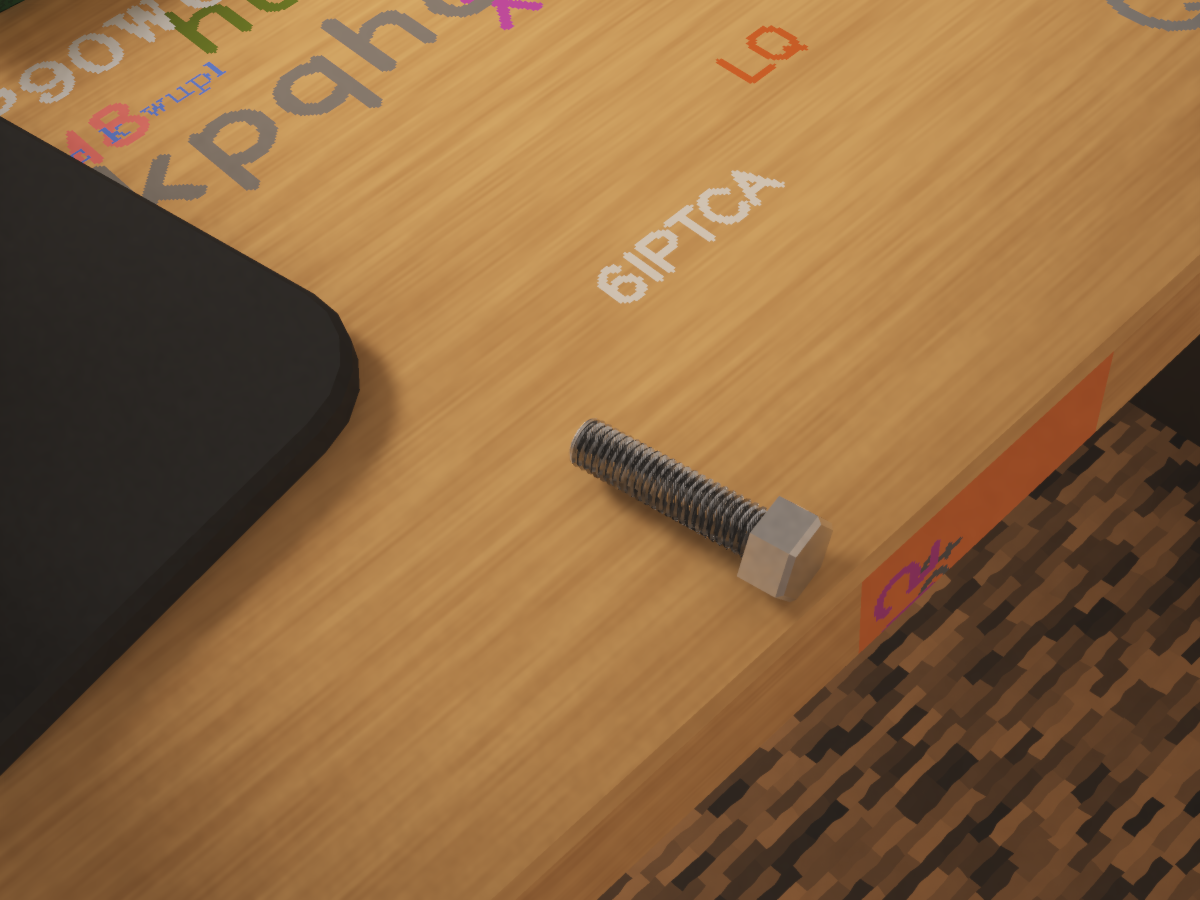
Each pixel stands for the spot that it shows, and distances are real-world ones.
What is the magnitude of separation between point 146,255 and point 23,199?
0.119 ft

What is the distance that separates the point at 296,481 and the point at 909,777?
3.300 feet

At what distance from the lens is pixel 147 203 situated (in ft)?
1.134

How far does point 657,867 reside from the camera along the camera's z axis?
121.6cm

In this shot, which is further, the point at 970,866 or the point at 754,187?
the point at 970,866

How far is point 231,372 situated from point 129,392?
0.020 metres

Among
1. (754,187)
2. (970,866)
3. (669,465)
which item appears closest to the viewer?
(669,465)

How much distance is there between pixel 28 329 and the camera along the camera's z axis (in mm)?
327

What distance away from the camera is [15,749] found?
0.276 meters

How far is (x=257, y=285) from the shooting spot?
12.90 inches

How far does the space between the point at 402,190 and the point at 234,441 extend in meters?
0.078

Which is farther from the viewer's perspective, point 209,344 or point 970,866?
point 970,866

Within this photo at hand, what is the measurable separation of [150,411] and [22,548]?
0.116 feet

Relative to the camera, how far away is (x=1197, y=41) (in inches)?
13.99

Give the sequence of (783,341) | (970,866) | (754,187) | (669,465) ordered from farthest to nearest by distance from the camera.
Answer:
(970,866) > (754,187) > (783,341) > (669,465)

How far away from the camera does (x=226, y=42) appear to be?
391 mm

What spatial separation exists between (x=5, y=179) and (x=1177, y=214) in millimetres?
248

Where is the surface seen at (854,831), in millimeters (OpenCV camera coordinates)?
(191, 287, 1217)

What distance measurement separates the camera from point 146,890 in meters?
0.263

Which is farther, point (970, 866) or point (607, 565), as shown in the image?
point (970, 866)

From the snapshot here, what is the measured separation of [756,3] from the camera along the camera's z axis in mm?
379

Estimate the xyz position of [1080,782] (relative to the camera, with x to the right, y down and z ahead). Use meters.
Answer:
(0.362, 0.251, 1.221)

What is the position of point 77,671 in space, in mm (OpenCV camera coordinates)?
(-90, 38, 280)
